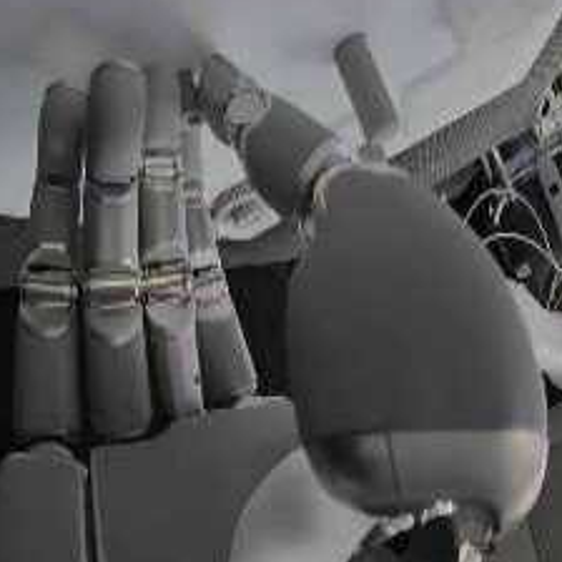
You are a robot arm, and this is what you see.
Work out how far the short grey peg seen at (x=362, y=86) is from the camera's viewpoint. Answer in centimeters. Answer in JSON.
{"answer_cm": 12.3}
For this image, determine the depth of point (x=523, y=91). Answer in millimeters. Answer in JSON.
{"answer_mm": 357}
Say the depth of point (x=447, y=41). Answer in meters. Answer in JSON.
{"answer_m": 0.176}
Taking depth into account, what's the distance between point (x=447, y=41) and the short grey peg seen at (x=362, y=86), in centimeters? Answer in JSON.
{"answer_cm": 10.8}
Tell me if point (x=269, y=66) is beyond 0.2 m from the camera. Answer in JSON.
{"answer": false}
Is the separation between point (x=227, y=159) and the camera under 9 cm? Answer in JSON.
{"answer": false}
